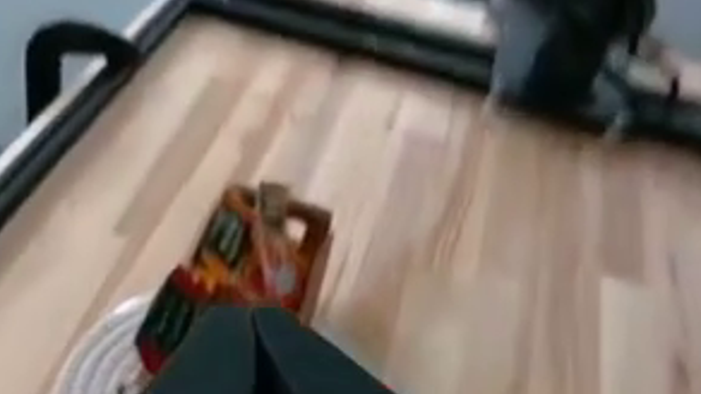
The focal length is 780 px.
How distant is pixel column 262, row 332 from pixel column 349, row 195? (Unit: mm) around 528 millimeters
How distant is pixel column 606, row 66 from pixel column 406, row 37? (Unit: mm) around 184 millimeters
How distant is pixel column 25, row 27 from pixel column 308, row 1? (Unit: mm) around 1714 millimeters
What's the difference between how far pixel column 606, row 66 is and how far pixel column 486, row 323 is from the camera? (Unit: mm) around 228 millimeters
Which is more close to camera, pixel column 262, row 332 or pixel column 406, row 37? pixel column 262, row 332
How far into the scene is pixel column 25, row 27, counting from the camera? (Unit: mm) around 2223 millimeters
